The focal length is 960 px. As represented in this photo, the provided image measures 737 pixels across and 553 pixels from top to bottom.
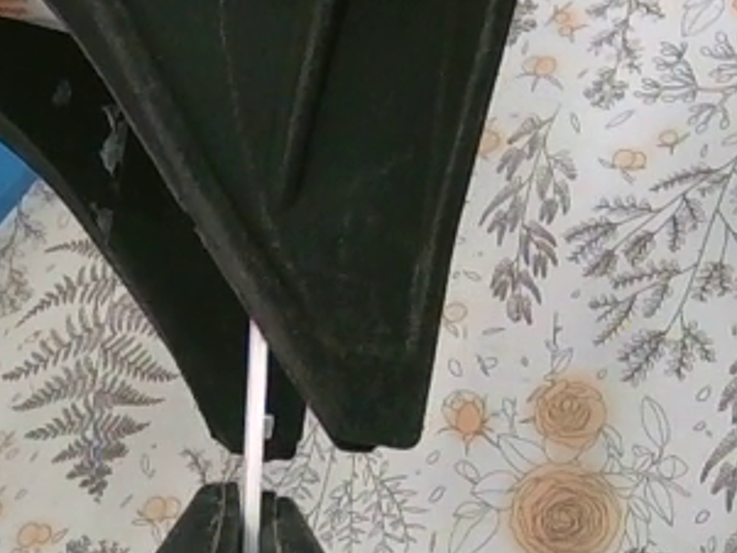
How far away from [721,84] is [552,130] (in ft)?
0.235

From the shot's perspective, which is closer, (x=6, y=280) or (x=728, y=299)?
(x=728, y=299)

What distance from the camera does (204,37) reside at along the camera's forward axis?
0.126 meters

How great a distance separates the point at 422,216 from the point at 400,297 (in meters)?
0.011

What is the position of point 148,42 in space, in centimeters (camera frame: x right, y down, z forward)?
(-2.8, -2.9, 12.2)

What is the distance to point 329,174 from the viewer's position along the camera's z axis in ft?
0.420

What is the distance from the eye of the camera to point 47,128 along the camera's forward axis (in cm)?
18.0

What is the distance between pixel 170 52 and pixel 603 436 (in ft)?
0.920

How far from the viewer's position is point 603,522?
0.348 m

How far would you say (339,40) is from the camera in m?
0.131

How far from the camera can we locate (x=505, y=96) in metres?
0.465

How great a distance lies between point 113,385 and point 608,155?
0.239 meters

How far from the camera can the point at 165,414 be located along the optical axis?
1.350 ft

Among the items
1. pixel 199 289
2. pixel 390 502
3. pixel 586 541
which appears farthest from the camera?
pixel 390 502

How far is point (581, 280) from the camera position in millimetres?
403

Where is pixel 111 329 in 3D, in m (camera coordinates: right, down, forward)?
(-0.121, 0.024, 0.443)

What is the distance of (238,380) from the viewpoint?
0.588 feet

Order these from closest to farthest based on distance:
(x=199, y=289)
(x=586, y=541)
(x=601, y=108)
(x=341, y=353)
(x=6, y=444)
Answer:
(x=341, y=353), (x=199, y=289), (x=586, y=541), (x=6, y=444), (x=601, y=108)

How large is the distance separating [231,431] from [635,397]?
23.2cm

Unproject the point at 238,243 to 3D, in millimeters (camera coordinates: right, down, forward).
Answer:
(-16, -4, 122)

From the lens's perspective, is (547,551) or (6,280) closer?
(547,551)

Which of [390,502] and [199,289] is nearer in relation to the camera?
[199,289]

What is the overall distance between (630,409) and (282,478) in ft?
0.448
